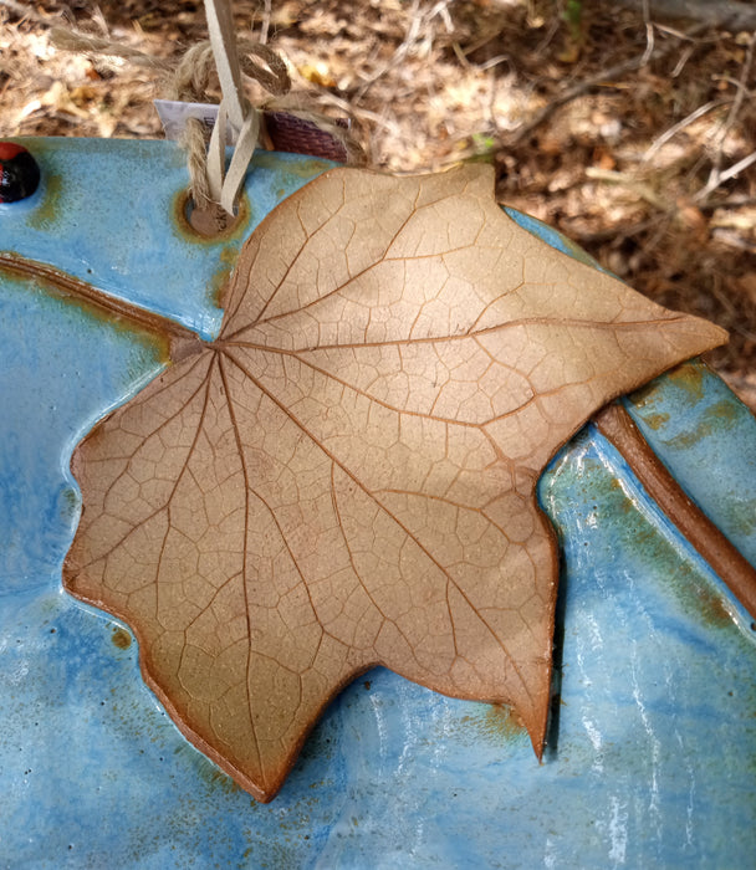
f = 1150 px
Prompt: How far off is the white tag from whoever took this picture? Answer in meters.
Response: Its depth is about 0.237 m.

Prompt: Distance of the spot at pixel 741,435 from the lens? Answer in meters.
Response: The depth is 0.223 m.

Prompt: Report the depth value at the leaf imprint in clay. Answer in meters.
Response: Maybe 0.217 m.

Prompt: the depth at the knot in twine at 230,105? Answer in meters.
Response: Approximately 0.229 m.

